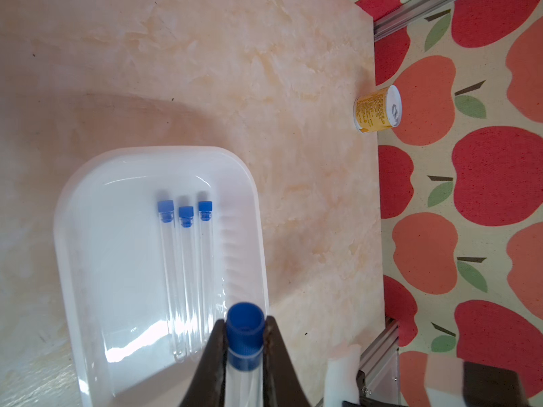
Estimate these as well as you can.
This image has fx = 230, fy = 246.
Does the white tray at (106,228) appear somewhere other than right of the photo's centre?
yes
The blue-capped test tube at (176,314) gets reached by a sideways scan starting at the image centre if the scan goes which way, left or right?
left
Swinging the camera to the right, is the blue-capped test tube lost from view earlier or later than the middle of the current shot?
earlier
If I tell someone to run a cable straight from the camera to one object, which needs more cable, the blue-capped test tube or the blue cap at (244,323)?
the blue-capped test tube
